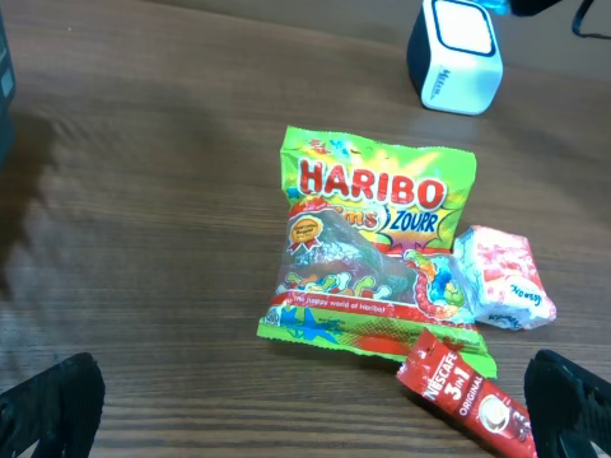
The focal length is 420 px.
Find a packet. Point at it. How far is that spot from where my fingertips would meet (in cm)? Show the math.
Where the fingertips would meet: at (313, 376), depth: about 9.5 cm
Packet: at (396, 186), depth: about 29.1 cm
Ahead = object depth - fingertip depth = 29.1 - 9.5 = 19.6 cm
Right of the fingertips: about 5.6 cm
Down from the fingertips: about -6.4 cm
Straight-line distance = sqrt(ahead^2 + right^2 + down^2) = sqrt(19.6^2 + 5.6^2 + (-6.4)^2) = 21.4 cm
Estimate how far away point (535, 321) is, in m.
0.271
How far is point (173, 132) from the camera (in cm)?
35.4
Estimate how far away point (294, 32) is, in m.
0.543
